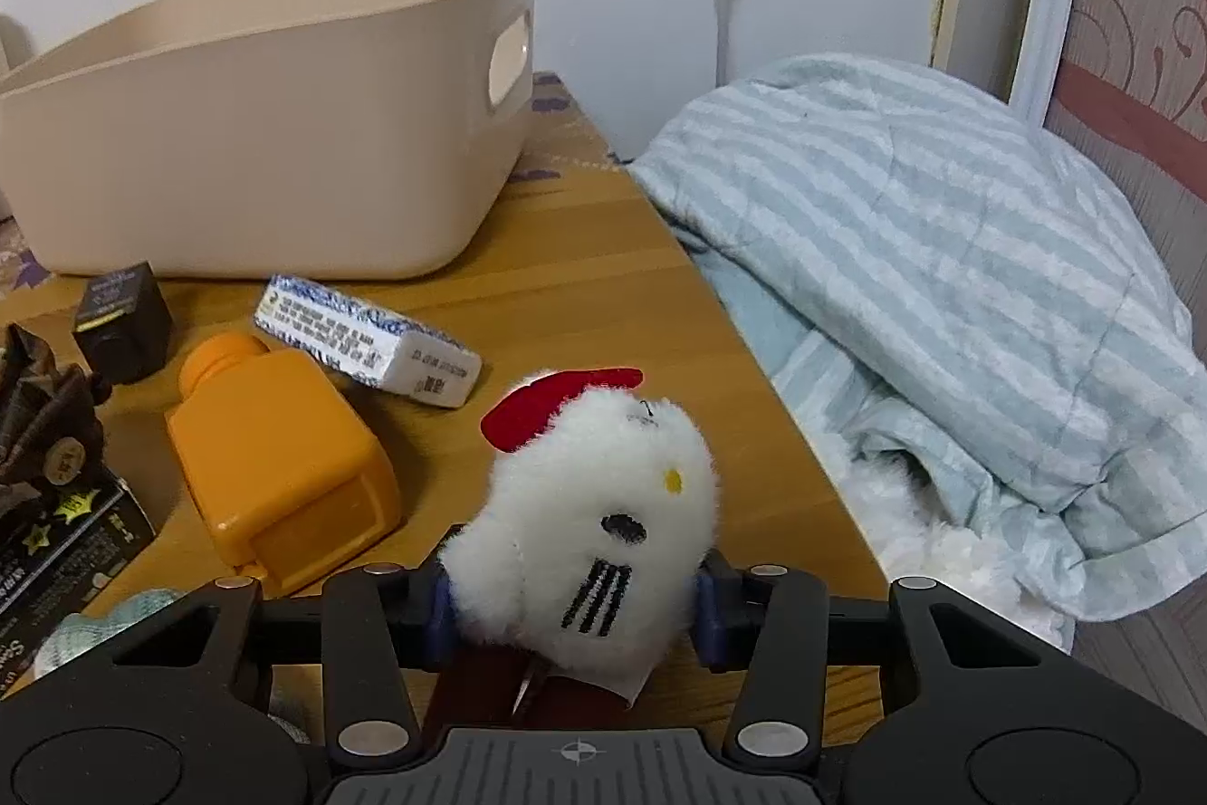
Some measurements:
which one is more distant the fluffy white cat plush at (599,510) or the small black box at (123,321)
the small black box
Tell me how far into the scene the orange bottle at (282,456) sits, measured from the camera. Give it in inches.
6 in
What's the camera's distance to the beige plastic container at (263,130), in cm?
22 cm
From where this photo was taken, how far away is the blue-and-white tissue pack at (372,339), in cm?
19 cm
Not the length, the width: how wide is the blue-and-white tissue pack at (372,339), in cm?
2 cm
